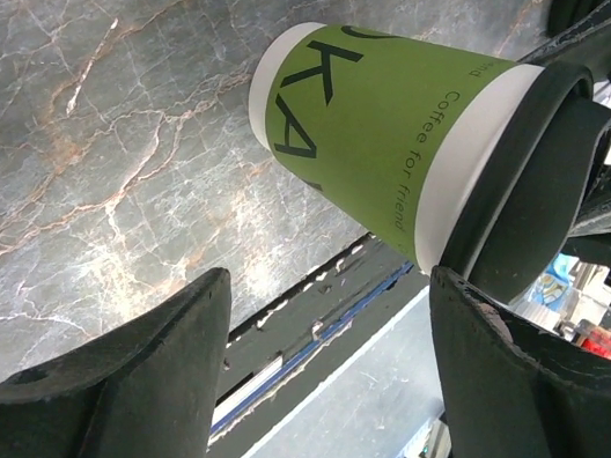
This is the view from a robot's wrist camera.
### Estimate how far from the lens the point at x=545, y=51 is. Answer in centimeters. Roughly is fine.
Around 19 centimeters.

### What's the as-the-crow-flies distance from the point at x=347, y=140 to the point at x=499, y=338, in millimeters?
Around 92 millimeters.

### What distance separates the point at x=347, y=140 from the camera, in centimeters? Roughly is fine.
Around 16 centimeters.

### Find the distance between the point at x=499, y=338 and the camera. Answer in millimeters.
Around 89 millimeters.

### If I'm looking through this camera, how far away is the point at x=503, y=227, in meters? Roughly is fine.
Around 0.13 meters.

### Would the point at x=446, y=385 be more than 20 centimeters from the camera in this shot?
No.

